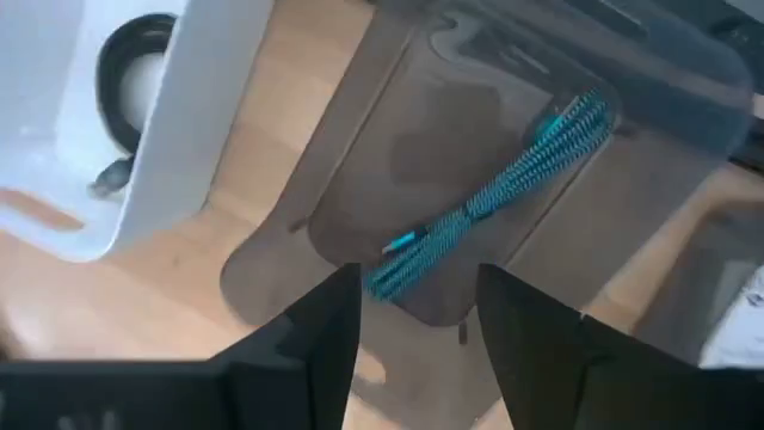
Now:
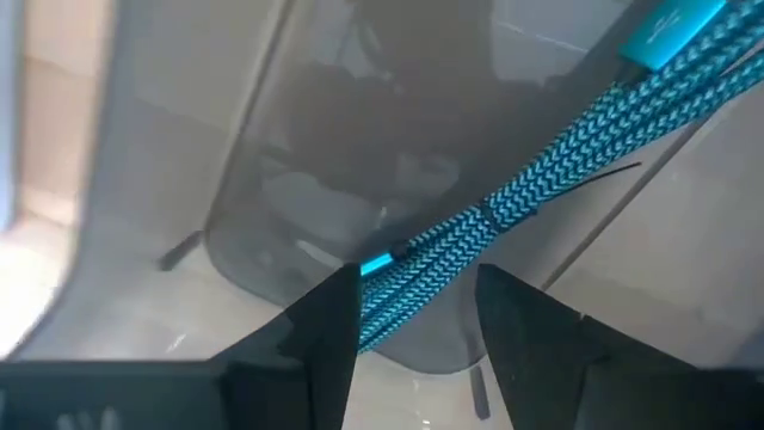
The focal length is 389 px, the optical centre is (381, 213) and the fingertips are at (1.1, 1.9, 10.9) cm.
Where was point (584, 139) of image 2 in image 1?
[517, 166]
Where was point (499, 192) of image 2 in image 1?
[474, 197]
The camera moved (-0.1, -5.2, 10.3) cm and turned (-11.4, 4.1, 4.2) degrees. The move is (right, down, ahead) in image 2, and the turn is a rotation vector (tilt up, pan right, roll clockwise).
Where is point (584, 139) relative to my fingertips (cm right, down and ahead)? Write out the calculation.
Same point in image 1: (517, 166)
Lens distortion: small
With the camera's turn undone = (517, 166) rotated by (11.4, -4.1, -4.2) degrees = (485, 77)
Disparity in x = 485 − 584 = -99 px
Pixels from centre = 485 − 381 = 104 px
Depth = (focal length × move right − pixels from centre × move ahead) / disparity = (389 × (-0.1) − 104 × 10.3) / (-99) = (-38.9 − 1071.2) / (-99) = -1110.1 / (-99) = 11.2 cm
Right of the camera = (x − centre x) × depth / focal length = (584 − 381) × 11.2 / 389 = 5.8 cm
Down from the camera = (y − centre y) × depth / focal length = (139 − 213) × 11.2 / 389 = -2.1 cm
Offset = (right, down, depth) − fingertips = (5.8, -2.1, 11.2) − (1.1, 1.9, 10.9) = (4.7, -4.0, 0.3) cm
Between the fingers? no
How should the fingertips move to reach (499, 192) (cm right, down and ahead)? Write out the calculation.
Same point in image 1: (474, 197)
Lens distortion: small
With the camera's turn undone = (474, 197) rotated by (11.4, -4.1, -4.2) degrees = (443, 113)
Disparity in y = 113 − 192 = -79 px
Pixels from centre = 113 − 213 = -100 px
Depth = (focal length × move down − pixels from centre × move ahead) / disparity = (389 × (-5.2) − (-100) × 10.3) / (-79) = (-2022.8 − (-1030)) / (-79) = -992.8 / (-79) = 12.6 cm
Right of the camera = (x − centre x) × depth / focal length = (499 − 381) × 12.6 / 389 = 3.8 cm
Down from the camera = (y − centre y) × depth / focal length = (192 − 213) × 12.6 / 389 = -0.7 cm
Offset = (right, down, depth) − fingertips = (3.8, -0.7, 12.6) − (1.1, 1.9, 10.9) = (2.7, -2.6, 1.7) cm
Between the fingers? no
